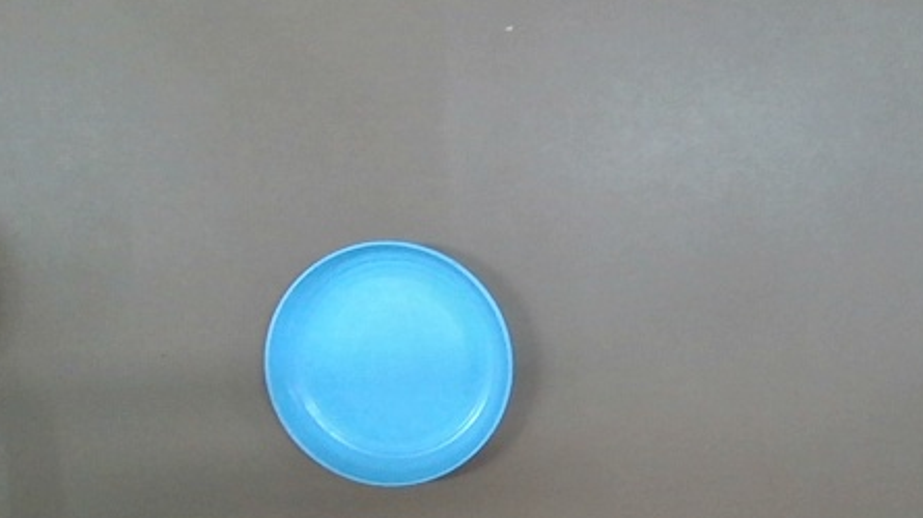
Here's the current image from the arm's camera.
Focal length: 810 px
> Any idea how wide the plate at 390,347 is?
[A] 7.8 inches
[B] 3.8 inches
A
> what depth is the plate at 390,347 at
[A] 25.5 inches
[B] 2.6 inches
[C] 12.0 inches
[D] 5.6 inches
A
